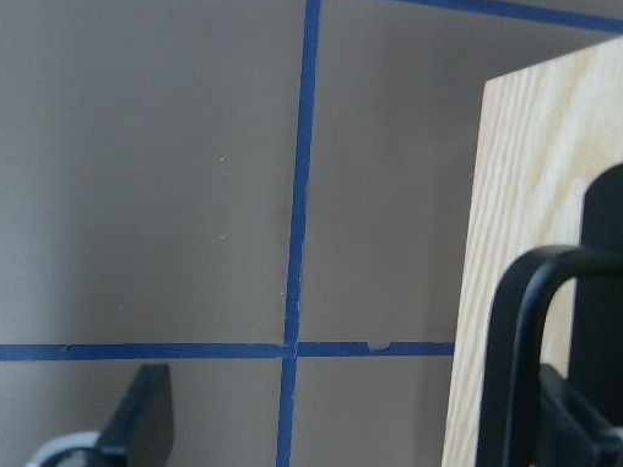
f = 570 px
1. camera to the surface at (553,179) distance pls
I'd estimate 21.6cm.
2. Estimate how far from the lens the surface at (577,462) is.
Somewhere near 11.2cm.
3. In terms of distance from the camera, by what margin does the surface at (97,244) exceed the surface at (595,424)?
The surface at (97,244) is farther by 22.8cm.
